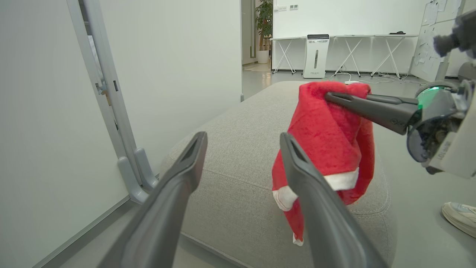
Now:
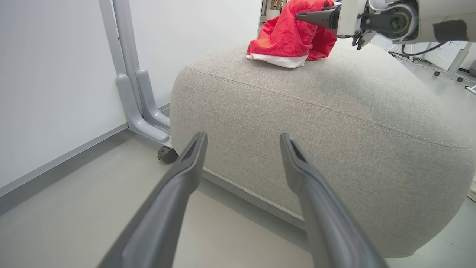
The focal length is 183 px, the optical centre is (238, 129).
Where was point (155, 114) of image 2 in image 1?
[153, 182]
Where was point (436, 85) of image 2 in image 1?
hidden
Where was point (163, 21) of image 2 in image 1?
[153, 106]
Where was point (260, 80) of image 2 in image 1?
[218, 168]
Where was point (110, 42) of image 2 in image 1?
[111, 136]
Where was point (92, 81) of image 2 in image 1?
[98, 169]
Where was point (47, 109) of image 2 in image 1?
[63, 199]
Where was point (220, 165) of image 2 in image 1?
[201, 235]
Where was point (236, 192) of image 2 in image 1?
[219, 256]
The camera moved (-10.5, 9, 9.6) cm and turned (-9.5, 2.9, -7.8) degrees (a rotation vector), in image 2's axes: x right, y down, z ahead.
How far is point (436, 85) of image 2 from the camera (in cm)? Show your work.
Same point in image 1: hidden, so can't triangulate
Estimated depth ≈ 148.6 cm
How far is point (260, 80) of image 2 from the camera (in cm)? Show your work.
Same point in image 1: (218, 168)
Lens distortion: small
Corrected for the turn = (218, 168) rotated by (9.5, -2.9, 7.8) degrees = (206, 134)
Parallax in x = 206 − 260 = -54 px
Pixels from centre = 206 − 238 = -32 px
Depth = (focal length × move right − pixels from centre × move ahead) / parallax = (183 × (-10.5) − (-32) × 9.6) / (-54) = (-1921.5 − (-307.2)) / (-54) = -1614.3 / (-54) = 29.9 cm
